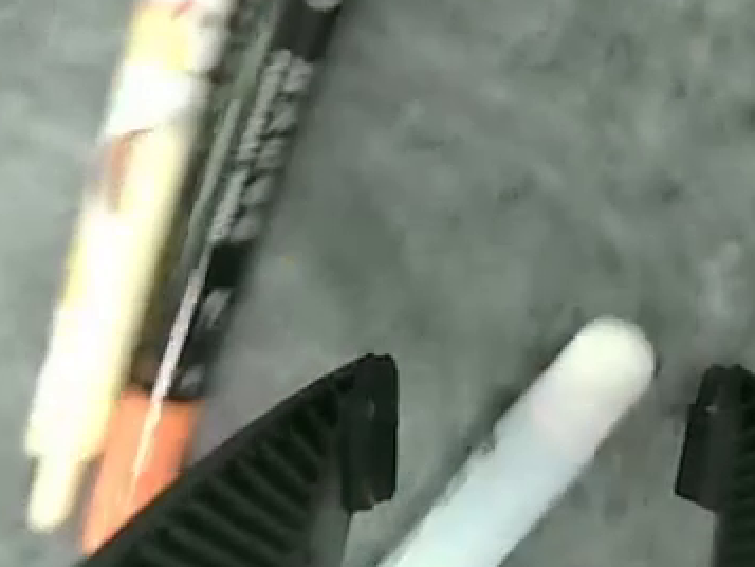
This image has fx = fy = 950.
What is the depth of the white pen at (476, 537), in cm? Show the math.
Actual span ~ 1.2 cm
Endpoints: (435, 502), (503, 560)
Span in the image = sqrt((503 - 435)**2 + (560 - 502)**2) = 89 px
Depth = focal length * actual span / span in the image = 950 * 1.2 / 89 = 12.8 cm
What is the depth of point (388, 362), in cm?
12.4
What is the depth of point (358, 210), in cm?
12.6
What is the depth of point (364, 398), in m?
0.115
